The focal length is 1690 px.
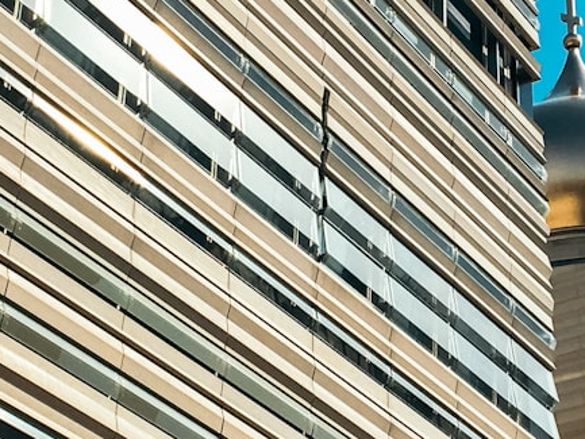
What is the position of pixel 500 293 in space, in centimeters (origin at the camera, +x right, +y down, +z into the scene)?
(358, 128, 2894)

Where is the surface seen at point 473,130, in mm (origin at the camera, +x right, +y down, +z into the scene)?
(3217, -1587, 29921)

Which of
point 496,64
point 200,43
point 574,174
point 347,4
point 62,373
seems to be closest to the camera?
point 62,373

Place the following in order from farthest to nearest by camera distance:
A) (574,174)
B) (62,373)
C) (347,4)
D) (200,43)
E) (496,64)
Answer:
(574,174)
(496,64)
(347,4)
(200,43)
(62,373)

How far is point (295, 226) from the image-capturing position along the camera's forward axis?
23.1m

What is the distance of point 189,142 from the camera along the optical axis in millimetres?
21257

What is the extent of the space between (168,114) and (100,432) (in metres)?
4.53

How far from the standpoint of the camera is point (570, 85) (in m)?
50.0

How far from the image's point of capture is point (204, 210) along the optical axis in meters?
21.1

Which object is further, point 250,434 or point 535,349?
point 535,349

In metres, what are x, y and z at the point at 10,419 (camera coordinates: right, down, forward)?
(-2.84, 2.02, 17.26)

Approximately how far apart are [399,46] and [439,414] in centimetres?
622

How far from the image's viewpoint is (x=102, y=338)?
61.5 ft

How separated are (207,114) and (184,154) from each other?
903 millimetres

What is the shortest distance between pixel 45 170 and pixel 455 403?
981 cm

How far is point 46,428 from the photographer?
17.7 m

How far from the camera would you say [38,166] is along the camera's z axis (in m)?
18.6

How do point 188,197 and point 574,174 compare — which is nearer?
point 188,197

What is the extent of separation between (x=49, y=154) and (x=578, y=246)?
28.0m

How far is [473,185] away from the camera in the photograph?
1149 inches

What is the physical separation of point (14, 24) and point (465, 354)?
10949 millimetres

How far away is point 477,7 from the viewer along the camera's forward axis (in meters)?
31.7

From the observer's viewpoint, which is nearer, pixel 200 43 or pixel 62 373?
pixel 62 373
